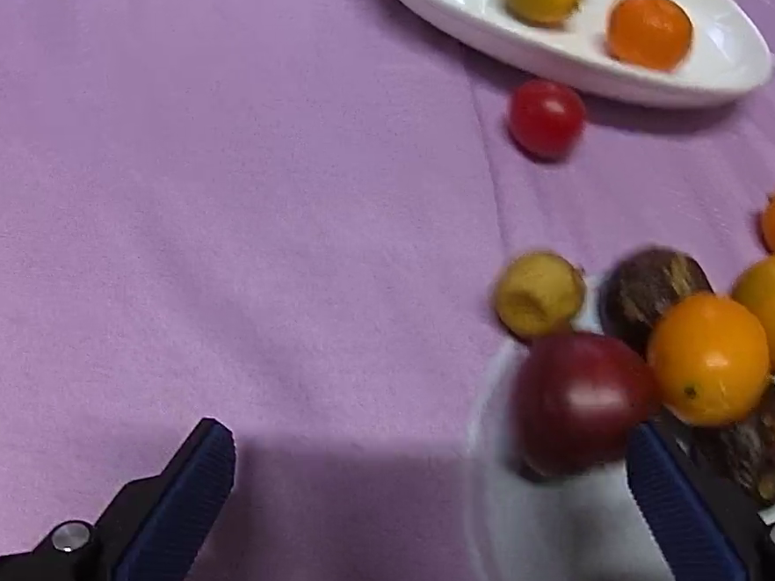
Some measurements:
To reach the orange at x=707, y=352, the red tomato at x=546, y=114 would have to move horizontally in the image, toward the right.
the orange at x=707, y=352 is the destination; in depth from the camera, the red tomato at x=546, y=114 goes closer
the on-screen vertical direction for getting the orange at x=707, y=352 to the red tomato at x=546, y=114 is up
